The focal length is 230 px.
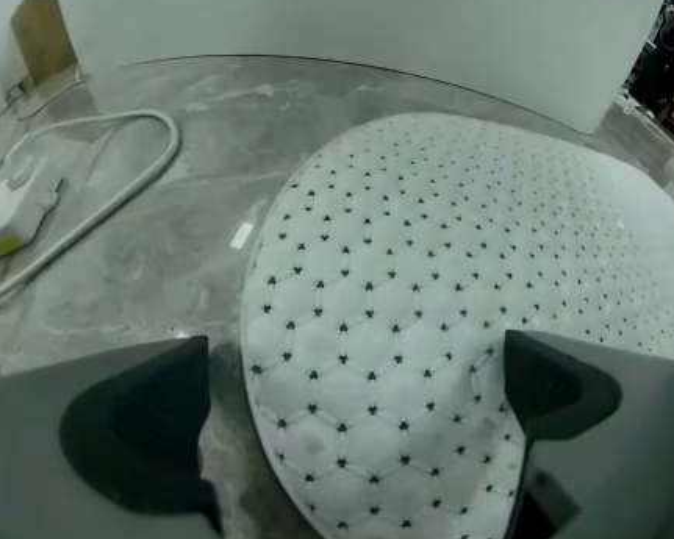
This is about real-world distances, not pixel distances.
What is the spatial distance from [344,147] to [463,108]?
18.9cm

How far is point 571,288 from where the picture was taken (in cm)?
11.2

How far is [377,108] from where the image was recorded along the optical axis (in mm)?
209

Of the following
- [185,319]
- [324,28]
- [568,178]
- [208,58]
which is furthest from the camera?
[208,58]

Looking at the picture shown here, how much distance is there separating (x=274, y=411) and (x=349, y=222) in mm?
101

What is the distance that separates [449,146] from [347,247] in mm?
142

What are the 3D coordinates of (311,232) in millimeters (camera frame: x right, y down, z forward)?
(-14, -21, 133)

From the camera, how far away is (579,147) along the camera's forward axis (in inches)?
7.81

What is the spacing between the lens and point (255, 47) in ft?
0.974

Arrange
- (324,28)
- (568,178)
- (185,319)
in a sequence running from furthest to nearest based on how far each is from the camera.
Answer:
(324,28)
(568,178)
(185,319)

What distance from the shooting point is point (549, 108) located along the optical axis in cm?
22.7

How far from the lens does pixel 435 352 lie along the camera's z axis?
10.2cm

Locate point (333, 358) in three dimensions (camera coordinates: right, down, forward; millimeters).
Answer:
(-2, 39, 103)

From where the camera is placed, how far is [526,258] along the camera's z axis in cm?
12.2

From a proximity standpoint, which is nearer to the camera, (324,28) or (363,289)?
(363,289)

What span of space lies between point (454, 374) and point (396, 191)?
113mm

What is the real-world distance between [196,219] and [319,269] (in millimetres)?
88

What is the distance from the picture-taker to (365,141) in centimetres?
17.4

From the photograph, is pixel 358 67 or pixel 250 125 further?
pixel 358 67

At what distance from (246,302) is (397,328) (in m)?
0.073

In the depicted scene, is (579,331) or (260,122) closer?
(579,331)

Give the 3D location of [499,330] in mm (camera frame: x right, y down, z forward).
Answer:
(81, 34, 104)

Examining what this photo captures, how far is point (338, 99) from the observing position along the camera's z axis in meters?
0.218
